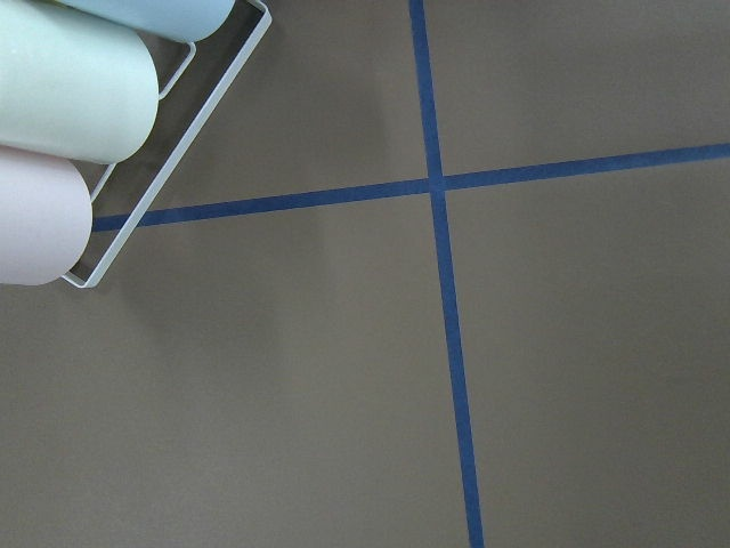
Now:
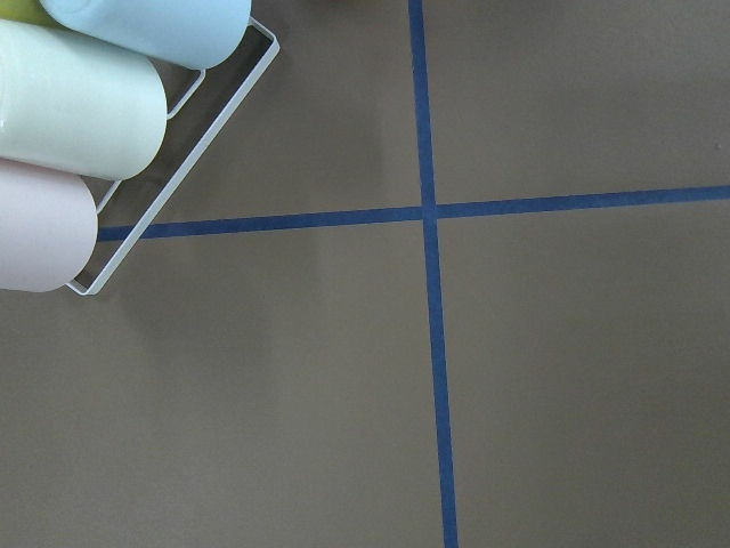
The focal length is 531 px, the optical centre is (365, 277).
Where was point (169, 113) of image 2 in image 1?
[160, 93]
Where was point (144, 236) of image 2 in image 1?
[141, 224]
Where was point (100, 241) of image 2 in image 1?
[97, 231]
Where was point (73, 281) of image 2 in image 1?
[69, 273]
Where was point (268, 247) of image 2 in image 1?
[271, 228]
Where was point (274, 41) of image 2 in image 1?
[265, 12]
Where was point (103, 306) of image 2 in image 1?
[102, 299]
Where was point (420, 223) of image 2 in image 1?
[427, 196]
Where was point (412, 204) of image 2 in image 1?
[418, 177]
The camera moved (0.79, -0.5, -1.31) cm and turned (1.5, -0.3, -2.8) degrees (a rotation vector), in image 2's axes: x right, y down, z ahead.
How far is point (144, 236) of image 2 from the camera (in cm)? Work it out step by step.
Same point in image 1: (141, 224)
Lens distortion: small
Corrected for the turn = (141, 224) rotated by (-1.5, 0.3, 2.8) degrees = (147, 227)
Parallax in y = 227 - 236 = -9 px, too small to triangulate
Depth by eye ~ 38.0 cm
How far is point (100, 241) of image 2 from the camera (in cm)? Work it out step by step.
Same point in image 1: (97, 231)
Lens distortion: small
Corrected for the turn = (97, 231) rotated by (-1.5, 0.3, 2.8) degrees = (103, 232)
Parallax in y = 232 - 241 = -9 px, too small to triangulate
Depth by eye ~ 38.0 cm
